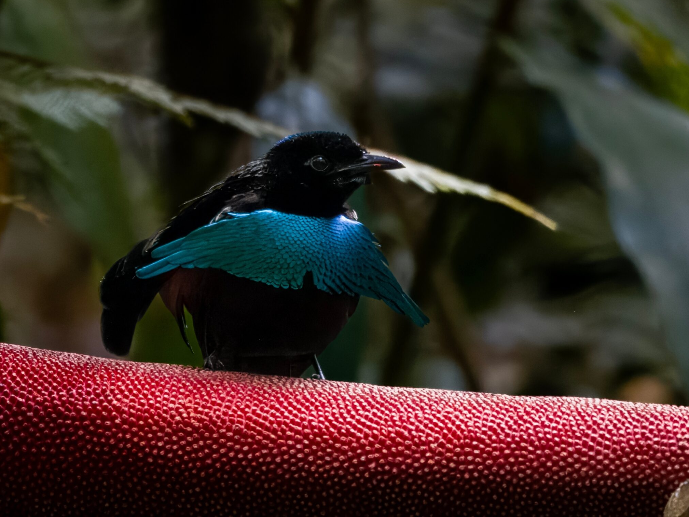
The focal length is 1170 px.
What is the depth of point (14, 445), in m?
0.593
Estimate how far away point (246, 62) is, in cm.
132.3
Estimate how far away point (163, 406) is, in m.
0.609
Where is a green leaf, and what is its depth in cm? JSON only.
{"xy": [655, 200], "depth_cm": 100.8}
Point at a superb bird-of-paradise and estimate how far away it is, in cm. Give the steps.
Position in the image: (263, 260)
Edges: (103, 339), (402, 166)
Apparent size = √((402 - 103)² + (339 - 166)²) = 345 px
Physical size ≈ 19.4 cm
Distance from the camera = focal length · physical size / apparent size = 1170 · 19.4 / 345 = 65.8 cm
